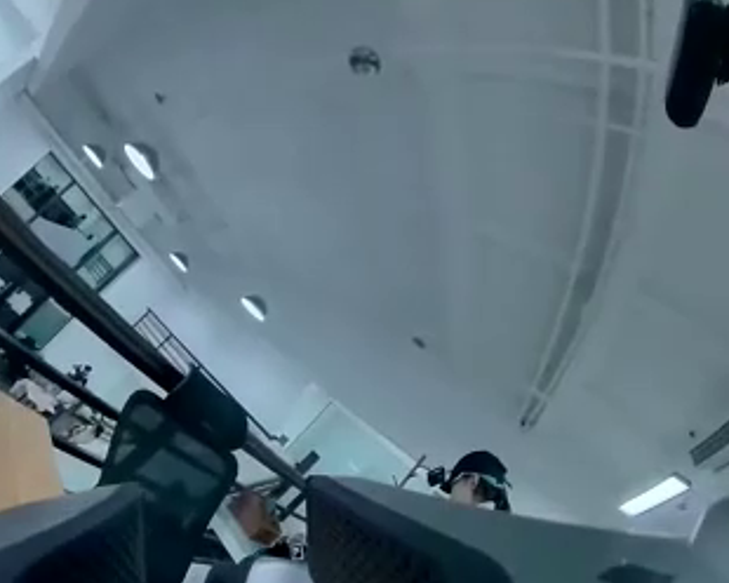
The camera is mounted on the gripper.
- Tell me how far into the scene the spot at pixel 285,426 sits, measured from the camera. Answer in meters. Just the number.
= 5.872
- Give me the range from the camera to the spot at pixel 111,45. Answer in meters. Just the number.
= 3.041
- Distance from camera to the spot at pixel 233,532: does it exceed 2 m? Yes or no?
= no
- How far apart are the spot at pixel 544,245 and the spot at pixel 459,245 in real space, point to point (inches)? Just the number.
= 28.9
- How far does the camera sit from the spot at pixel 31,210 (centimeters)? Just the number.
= 413.1
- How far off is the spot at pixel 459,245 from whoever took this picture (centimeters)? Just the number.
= 343.2
